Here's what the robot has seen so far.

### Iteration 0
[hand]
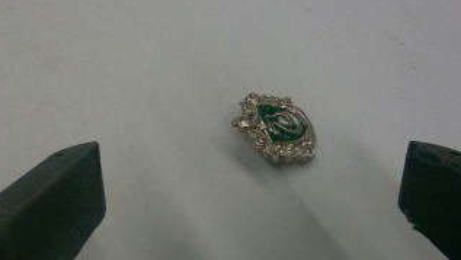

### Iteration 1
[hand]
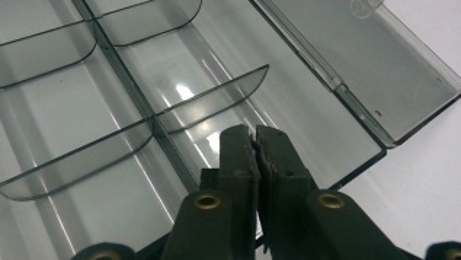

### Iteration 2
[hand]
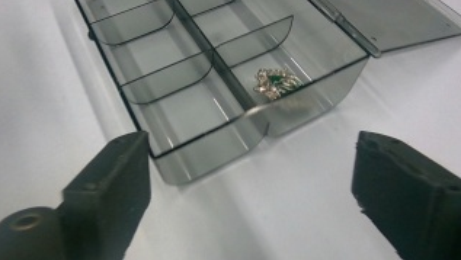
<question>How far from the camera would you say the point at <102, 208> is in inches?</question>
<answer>Close to 2.5 inches.</answer>
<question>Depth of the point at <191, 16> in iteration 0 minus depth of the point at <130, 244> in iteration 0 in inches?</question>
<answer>Around 2.4 inches, I think.</answer>
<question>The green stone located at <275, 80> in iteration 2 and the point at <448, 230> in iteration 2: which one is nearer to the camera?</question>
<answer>The point at <448, 230> in iteration 2 is closest.</answer>
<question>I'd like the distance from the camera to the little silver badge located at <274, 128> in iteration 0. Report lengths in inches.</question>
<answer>Depth: 4.9 inches.</answer>
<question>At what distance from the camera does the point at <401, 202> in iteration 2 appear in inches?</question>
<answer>Around 3.0 inches.</answer>
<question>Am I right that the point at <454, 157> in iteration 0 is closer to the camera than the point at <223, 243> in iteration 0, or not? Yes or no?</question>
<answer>Yes.</answer>
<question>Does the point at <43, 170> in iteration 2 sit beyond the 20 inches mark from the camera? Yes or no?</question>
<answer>No.</answer>
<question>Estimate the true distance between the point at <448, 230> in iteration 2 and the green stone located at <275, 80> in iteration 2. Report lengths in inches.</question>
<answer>Somewhere around 5.9 inches.</answer>
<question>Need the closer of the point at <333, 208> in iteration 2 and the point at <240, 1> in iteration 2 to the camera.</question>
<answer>It looks like the point at <333, 208> in iteration 2 is nearer.</answer>
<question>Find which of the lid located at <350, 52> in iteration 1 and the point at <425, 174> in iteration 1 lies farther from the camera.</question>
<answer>My answer is the lid located at <350, 52> in iteration 1.</answer>
